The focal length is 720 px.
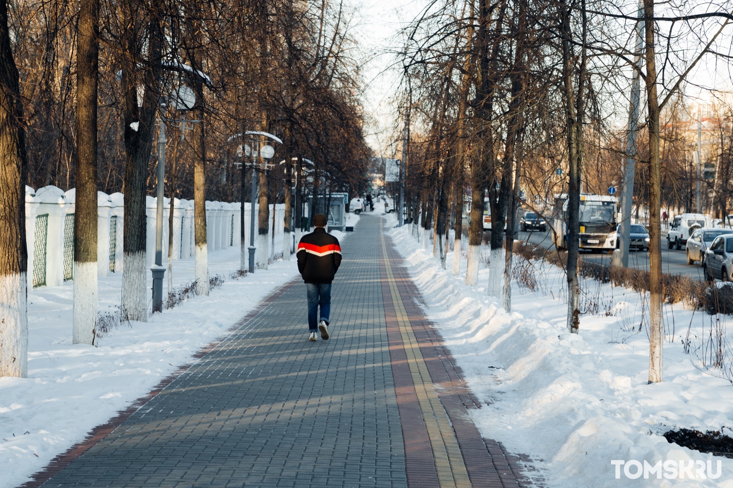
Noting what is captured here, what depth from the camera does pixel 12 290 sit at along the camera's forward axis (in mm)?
7844

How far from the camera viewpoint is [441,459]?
5.64m

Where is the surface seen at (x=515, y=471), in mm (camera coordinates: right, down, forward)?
(1132, 1725, 5465)

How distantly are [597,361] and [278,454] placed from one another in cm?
503

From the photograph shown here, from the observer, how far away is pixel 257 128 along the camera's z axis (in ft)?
92.4

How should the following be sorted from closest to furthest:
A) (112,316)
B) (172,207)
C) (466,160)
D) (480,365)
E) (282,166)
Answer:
(480,365)
(112,316)
(466,160)
(172,207)
(282,166)

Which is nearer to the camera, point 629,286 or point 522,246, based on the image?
point 522,246

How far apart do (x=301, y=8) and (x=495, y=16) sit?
9572 millimetres

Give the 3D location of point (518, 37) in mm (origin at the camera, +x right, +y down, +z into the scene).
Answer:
(2182, -2974, 10352)

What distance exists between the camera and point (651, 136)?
8.21m

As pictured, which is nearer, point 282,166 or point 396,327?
point 396,327

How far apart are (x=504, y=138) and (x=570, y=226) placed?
7.83ft

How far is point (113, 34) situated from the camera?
1084cm

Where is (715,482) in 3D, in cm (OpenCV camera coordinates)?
(222, 151, 457)

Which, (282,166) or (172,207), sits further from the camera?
(282,166)

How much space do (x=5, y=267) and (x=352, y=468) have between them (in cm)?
477

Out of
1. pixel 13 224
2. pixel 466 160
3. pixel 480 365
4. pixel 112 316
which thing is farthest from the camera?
pixel 466 160

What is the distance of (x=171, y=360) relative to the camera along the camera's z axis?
936 centimetres

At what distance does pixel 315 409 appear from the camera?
279 inches

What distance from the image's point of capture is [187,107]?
9.95m

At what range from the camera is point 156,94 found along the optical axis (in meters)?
9.31

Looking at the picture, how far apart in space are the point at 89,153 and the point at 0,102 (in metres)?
2.07

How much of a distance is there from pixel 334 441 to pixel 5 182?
15.2ft
